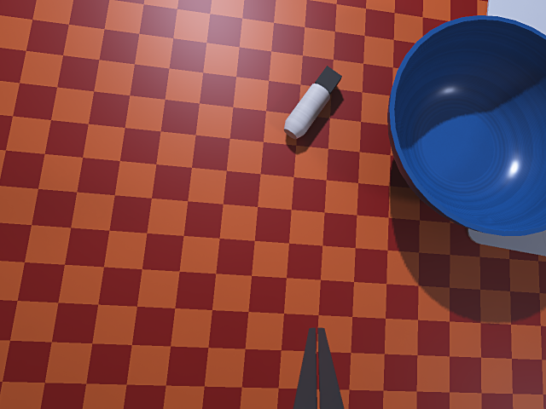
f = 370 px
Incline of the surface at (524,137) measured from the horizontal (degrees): 44
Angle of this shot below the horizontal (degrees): 81
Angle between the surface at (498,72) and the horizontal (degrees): 56
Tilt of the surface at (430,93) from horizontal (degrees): 39
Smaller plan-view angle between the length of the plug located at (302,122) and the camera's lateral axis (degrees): 55
